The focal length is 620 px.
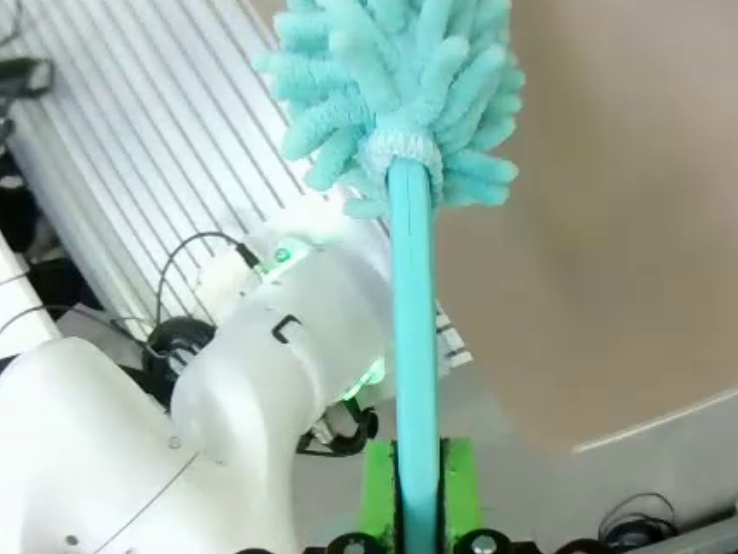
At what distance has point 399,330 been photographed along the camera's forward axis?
13.8 centimetres

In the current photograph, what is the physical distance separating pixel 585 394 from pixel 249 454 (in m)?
0.263

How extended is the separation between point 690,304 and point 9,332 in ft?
2.675

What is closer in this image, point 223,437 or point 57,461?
point 57,461

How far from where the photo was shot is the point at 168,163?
0.697m

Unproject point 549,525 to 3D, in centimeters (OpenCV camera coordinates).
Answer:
(48.8, 67.5, 155.1)

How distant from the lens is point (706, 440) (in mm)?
1312

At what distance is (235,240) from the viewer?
2.112ft

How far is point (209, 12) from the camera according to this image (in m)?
0.608

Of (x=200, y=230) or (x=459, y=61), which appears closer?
(x=459, y=61)

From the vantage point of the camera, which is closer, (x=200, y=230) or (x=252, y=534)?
(x=252, y=534)

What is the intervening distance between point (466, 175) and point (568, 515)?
159.6cm

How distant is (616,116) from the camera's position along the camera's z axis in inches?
15.21

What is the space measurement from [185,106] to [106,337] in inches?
14.55

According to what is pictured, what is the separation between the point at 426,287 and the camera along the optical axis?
0.453 feet

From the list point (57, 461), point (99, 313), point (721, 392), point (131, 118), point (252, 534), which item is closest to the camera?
point (57, 461)

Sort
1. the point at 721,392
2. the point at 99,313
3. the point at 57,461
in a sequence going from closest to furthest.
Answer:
the point at 57,461, the point at 721,392, the point at 99,313

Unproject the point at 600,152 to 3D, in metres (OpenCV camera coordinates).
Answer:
(0.158, -0.086, 0.399)

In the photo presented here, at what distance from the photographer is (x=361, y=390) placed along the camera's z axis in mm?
657

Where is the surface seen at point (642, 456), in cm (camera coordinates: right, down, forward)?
(67.0, 43.9, 138.2)

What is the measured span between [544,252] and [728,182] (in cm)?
14.4

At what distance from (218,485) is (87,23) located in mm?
578

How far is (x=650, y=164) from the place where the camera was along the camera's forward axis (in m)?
0.390
